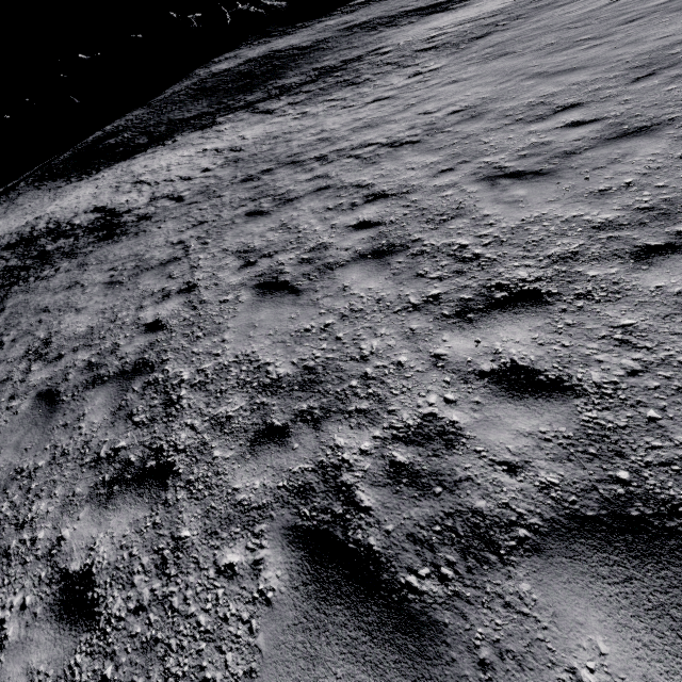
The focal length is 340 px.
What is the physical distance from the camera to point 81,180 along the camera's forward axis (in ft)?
88.5

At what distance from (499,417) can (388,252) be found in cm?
309

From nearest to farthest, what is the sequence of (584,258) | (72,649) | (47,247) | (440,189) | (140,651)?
(140,651) → (72,649) → (584,258) → (440,189) → (47,247)

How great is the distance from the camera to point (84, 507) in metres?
3.55

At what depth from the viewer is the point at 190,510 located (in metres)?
3.05

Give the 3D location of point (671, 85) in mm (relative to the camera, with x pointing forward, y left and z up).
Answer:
(5754, -5583, 4306)

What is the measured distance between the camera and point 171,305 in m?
6.40

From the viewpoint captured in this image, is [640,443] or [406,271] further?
[406,271]

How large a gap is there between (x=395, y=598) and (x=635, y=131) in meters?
6.86

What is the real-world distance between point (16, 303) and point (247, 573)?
1316 centimetres

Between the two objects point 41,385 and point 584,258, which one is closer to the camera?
point 584,258

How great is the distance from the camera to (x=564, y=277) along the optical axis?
3.44 m

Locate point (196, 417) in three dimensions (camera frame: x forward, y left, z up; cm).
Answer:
(391, 166, -87)

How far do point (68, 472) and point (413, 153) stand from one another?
8509 millimetres

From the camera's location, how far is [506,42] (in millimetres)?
14047

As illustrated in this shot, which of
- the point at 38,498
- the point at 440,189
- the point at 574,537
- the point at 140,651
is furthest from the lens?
the point at 440,189

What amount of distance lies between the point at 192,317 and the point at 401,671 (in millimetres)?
5283

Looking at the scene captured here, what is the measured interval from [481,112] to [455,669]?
10204 mm

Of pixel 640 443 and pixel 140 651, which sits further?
pixel 140 651

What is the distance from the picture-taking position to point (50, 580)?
3.07m

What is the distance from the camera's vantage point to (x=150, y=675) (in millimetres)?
2264

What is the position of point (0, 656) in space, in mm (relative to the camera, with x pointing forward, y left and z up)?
(2738, 2734, -2537)

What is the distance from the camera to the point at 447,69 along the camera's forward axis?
14.1m
